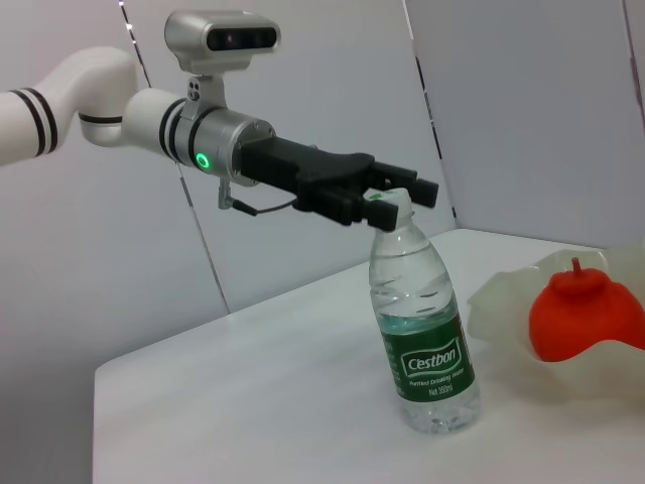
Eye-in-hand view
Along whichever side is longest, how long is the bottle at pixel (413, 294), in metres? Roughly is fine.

close to 0.18 metres

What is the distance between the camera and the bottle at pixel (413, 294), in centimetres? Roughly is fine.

Its depth is about 43 centimetres.

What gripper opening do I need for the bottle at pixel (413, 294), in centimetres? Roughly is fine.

6 centimetres, roughly.

